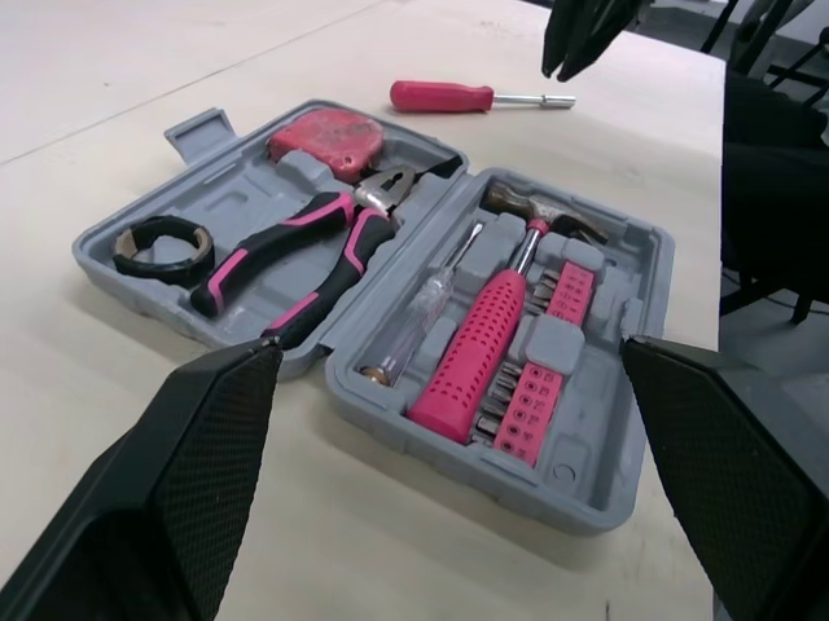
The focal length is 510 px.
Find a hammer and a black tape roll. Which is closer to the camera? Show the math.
Hammer: at (444, 408), depth ≈ 19.0 cm
Black tape roll: at (185, 272), depth ≈ 22.1 cm
Depths: 19.0 < 22.1
Closer: hammer
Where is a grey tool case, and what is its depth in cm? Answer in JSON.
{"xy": [231, 190], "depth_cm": 27.3}
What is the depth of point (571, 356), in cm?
21.8
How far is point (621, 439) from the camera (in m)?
0.195
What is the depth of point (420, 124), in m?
0.389
